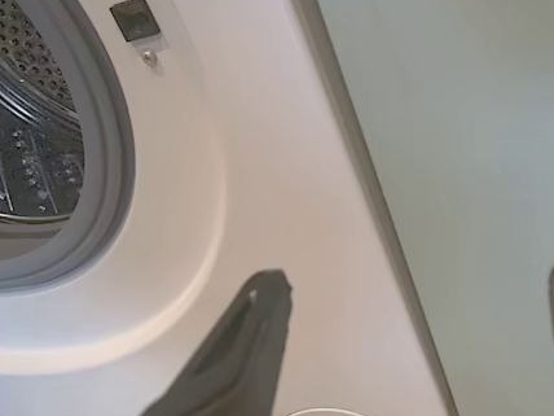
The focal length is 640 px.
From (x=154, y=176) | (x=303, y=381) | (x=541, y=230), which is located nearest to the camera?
(x=541, y=230)

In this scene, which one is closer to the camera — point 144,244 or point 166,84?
point 166,84

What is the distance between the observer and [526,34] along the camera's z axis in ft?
0.999

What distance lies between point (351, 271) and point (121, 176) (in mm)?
164

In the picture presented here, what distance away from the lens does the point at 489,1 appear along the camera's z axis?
300 mm

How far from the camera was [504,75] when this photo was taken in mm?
320

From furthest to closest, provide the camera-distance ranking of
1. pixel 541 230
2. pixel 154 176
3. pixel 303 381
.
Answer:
pixel 303 381 > pixel 154 176 > pixel 541 230

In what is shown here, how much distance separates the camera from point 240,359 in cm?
8.1

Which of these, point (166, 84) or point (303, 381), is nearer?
point (166, 84)

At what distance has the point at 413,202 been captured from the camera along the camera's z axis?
0.382 meters

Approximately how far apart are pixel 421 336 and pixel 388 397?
7.5 cm

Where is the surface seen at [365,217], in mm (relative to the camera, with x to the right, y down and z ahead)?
(56, 7, 396)

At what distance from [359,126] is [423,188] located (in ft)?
0.179

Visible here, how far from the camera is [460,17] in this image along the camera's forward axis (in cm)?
30.9

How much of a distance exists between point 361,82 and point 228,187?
0.114 meters

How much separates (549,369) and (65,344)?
393mm

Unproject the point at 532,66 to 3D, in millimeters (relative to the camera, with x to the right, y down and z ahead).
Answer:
(134, -75, 313)

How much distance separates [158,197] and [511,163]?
23.7 centimetres

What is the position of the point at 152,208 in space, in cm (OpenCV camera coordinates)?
(-8.3, 0.1, 45.5)

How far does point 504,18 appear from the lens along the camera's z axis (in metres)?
0.303

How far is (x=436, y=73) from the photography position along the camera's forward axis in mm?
329

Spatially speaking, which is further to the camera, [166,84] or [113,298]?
[113,298]

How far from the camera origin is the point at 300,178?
1.277 feet
